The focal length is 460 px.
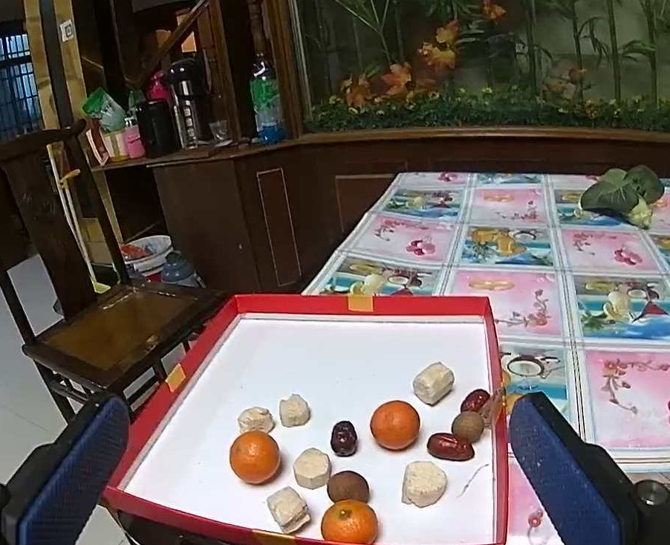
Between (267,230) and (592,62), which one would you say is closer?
(592,62)

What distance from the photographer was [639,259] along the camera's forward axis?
50.8cm

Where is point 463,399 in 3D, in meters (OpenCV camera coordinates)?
(0.099, 0.098, 0.334)

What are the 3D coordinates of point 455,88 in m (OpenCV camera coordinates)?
(0.427, -0.639, 1.477)

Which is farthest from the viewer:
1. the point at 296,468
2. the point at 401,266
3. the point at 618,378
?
the point at 401,266

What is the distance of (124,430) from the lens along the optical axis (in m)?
0.101

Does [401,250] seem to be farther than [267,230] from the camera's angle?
No

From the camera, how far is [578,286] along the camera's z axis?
477 millimetres

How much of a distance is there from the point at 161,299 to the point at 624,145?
1511mm

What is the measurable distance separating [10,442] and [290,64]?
1765 mm

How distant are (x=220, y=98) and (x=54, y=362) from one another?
1221mm

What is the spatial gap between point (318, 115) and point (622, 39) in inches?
46.56

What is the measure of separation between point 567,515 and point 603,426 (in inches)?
10.79

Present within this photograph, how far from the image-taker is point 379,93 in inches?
60.77

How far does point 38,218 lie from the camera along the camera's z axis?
39.63 inches

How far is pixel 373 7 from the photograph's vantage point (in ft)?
4.681

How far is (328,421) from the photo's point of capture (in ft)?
1.085

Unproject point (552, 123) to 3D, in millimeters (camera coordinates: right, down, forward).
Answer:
(752, -508, 1393)

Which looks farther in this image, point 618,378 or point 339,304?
point 339,304

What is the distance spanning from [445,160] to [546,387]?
1.263 m

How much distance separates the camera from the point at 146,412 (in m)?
0.324

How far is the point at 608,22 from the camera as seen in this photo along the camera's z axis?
1193 millimetres

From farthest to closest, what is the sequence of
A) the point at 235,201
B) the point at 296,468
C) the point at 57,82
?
the point at 57,82 > the point at 235,201 > the point at 296,468
